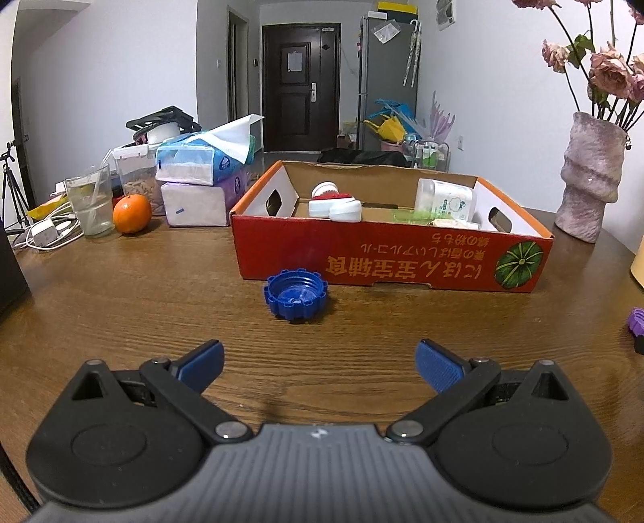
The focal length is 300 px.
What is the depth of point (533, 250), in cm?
25.3
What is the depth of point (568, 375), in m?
0.183
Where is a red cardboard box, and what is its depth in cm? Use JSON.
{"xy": [276, 235], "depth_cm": 26.7}
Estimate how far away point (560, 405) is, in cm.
5.4
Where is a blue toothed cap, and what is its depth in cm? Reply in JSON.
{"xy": [294, 289], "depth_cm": 28.0}
